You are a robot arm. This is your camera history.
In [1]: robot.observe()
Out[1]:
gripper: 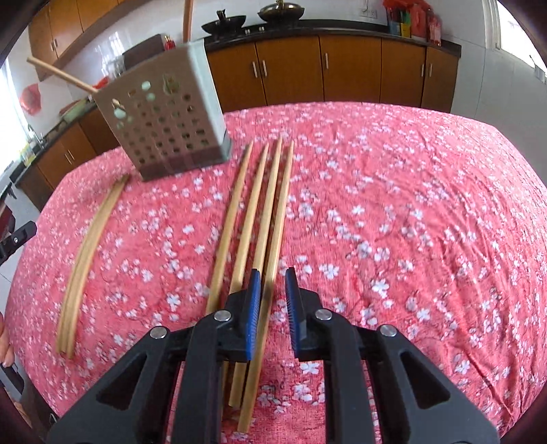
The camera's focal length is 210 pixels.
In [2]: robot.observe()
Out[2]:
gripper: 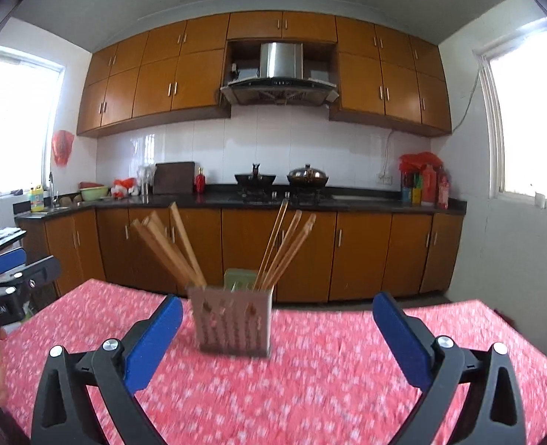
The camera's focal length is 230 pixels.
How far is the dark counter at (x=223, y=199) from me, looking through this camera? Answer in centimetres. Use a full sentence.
From where the picture was taken, the dark counter at (x=223, y=199) is about 156 centimetres away.
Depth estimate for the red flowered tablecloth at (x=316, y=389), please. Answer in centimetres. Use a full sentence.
Seen from the camera, the red flowered tablecloth at (x=316, y=389) lies at a depth of 28 centimetres.
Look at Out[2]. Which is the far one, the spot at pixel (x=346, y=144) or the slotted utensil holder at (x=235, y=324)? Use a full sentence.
Of the spot at pixel (x=346, y=144) and the slotted utensil holder at (x=235, y=324), the more remote from the camera is the spot at pixel (x=346, y=144).
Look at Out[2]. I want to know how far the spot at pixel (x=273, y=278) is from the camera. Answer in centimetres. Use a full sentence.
The range from the camera to the spot at pixel (x=273, y=278) is 31 centimetres.
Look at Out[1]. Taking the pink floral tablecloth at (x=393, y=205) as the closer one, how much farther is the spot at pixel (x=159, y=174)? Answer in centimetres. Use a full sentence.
The range offset of the spot at pixel (x=159, y=174) beyond the pink floral tablecloth at (x=393, y=205) is 8 centimetres.
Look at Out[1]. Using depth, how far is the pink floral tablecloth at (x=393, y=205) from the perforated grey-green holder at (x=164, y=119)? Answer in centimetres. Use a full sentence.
The 3D distance between the pink floral tablecloth at (x=393, y=205) and the perforated grey-green holder at (x=164, y=119) comes to 24 centimetres.
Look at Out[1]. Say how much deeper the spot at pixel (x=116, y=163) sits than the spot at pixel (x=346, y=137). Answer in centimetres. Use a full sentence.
Seen from the camera, the spot at pixel (x=116, y=163) lies further off than the spot at pixel (x=346, y=137) by about 7 centimetres.
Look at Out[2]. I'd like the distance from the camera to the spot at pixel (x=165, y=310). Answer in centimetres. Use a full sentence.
Relative to the camera, the spot at pixel (x=165, y=310) sits at a depth of 9 centimetres.
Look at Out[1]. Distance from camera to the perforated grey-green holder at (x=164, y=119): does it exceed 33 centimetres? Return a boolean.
false
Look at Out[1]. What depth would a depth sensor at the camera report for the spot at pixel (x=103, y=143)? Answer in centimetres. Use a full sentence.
The range from the camera to the spot at pixel (x=103, y=143) is 124 centimetres.
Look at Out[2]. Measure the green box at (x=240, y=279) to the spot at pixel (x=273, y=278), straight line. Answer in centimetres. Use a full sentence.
A straight line from the green box at (x=240, y=279) to the spot at pixel (x=273, y=278) would be 9 centimetres long.
